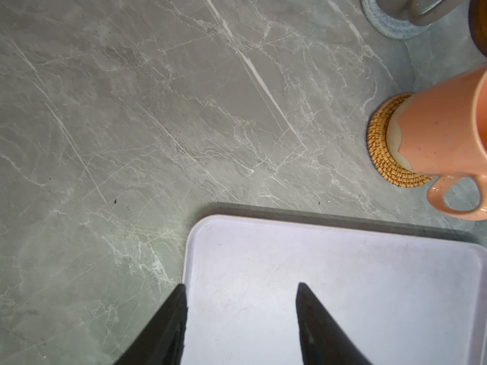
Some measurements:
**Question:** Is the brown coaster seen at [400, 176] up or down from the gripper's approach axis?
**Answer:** down

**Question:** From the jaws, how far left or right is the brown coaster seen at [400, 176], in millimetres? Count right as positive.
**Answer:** 192

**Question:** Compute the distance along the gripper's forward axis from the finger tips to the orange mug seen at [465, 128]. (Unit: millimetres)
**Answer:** 93

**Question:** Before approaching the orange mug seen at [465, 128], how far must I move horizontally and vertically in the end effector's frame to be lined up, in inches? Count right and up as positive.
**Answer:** (6.7, 2.0)

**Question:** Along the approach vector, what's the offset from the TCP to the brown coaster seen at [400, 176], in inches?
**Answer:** 6.4

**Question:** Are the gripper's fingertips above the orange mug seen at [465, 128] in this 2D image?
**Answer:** no

